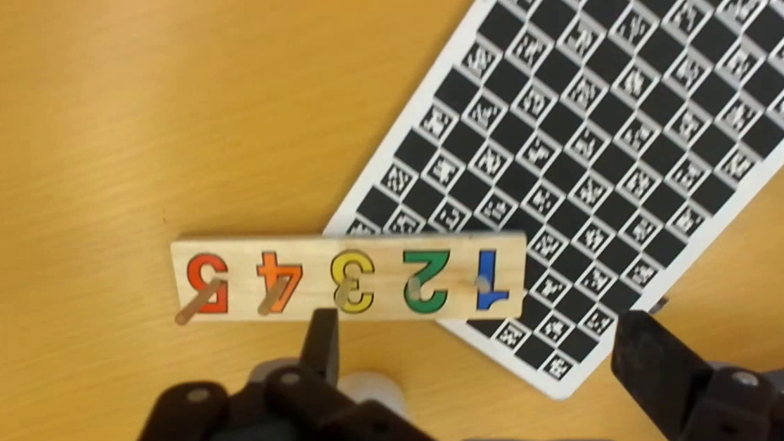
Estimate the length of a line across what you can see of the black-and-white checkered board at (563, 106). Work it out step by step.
Physical size ≈ 20.1 cm
Opposite edges: (459, 24), (721, 231)
Size in the image = √((721 − 459)² + (231 − 24)²) = 334 px
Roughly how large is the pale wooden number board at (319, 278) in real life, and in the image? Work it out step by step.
Physical size ≈ 21.6 cm
Opposite edges: (176, 280), (524, 277)
Size in the image = √((524 − 176)² + (280 − 277)²) = 348 px
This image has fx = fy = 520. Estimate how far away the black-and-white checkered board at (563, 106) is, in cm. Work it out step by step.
Depth = focal length × physical size / size in the image = 520 × 20.1 / 334 = 31.3 cm
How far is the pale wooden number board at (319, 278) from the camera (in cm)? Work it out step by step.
Depth = focal length × physical size / size in the image = 520 × 21.6 / 348 = 32.3 cm
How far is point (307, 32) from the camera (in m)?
0.29
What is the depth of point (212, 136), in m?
0.31
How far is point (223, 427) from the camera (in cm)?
10.4
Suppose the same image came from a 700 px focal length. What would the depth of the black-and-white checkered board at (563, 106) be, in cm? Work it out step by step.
Depth = focal length × physical size / size in the image = 700 × 20.1 / 334 = 42.1 cm
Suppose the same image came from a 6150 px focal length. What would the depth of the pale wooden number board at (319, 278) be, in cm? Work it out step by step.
Depth = focal length × physical size / size in the image = 6150 × 21.6 / 348 = 381.7 cm
